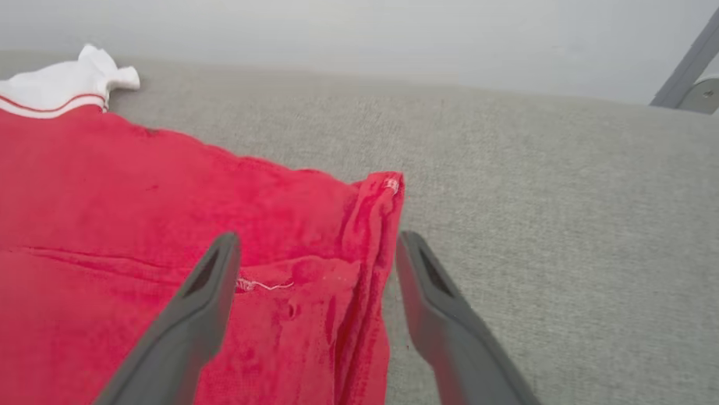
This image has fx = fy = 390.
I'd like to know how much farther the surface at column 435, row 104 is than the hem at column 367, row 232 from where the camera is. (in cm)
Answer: Roughly 10.0 cm.
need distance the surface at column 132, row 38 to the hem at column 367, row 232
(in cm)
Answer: Roughly 48.6 cm.
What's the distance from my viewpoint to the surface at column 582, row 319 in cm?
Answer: Roughly 21.5 cm.
